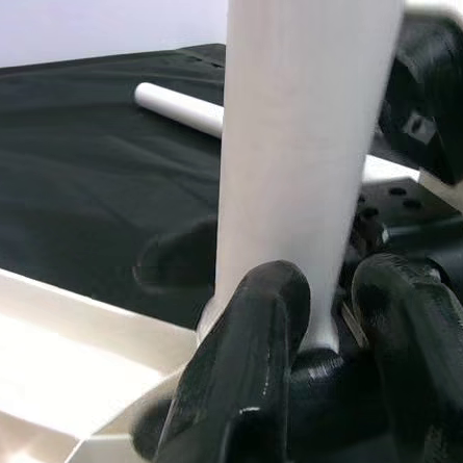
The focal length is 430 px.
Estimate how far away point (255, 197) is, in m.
0.09
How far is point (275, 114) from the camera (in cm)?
8.5
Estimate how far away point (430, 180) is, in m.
0.14
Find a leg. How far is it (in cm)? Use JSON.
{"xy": [301, 136], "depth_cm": 8.6}
